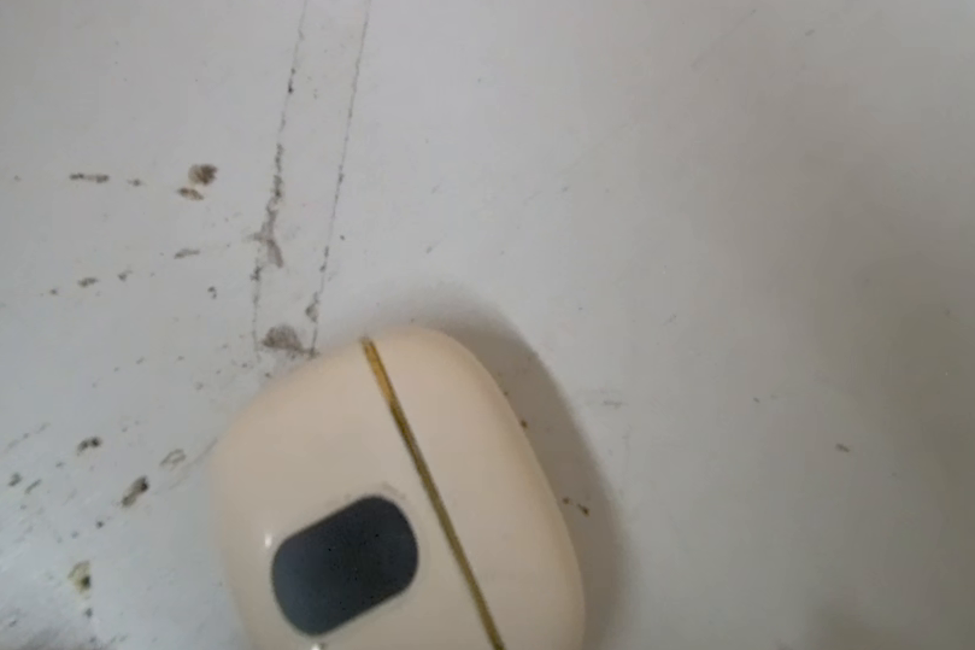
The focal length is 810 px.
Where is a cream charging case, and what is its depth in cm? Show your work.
Position in the image: (399, 561)
Opposite edges: (241, 619), (552, 492)
Size in the image = √((552 - 241)² + (619 - 492)²) = 336 px
Actual size ≈ 4.4 cm
Depth = focal length × actual size / size in the image = 810 × 4.4 / 336 = 10.6 cm
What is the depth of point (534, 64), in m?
0.149
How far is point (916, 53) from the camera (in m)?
0.152
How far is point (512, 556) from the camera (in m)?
0.107
